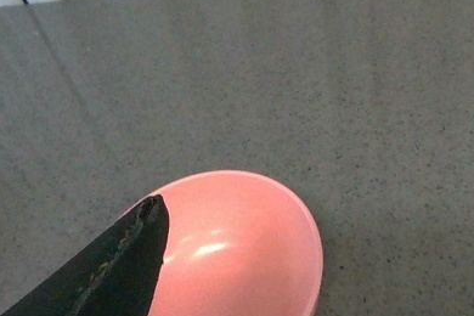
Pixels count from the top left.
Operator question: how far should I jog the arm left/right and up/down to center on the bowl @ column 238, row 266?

left 5.5 centimeters, then down 18.5 centimeters

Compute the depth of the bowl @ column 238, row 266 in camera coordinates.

31.6 centimeters

